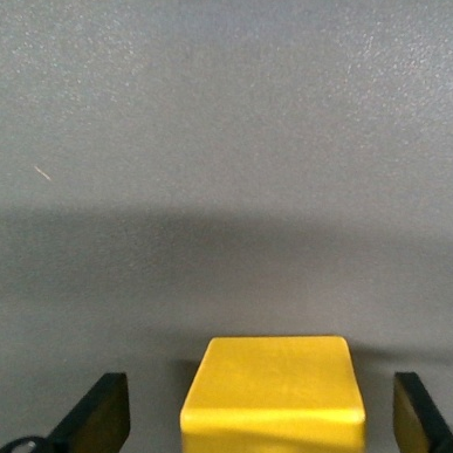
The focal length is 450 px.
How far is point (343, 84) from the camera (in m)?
0.150
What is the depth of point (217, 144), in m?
0.153
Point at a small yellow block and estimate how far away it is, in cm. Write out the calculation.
Location: (272, 417)
Edges: (180, 421), (364, 421)
Size in the image = 364 - 180 = 184 px
True size ~ 4.5 cm
Depth = focal length * true size / size in the image = 450 * 4.5 / 184 = 11.0 cm
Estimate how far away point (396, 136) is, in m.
0.153
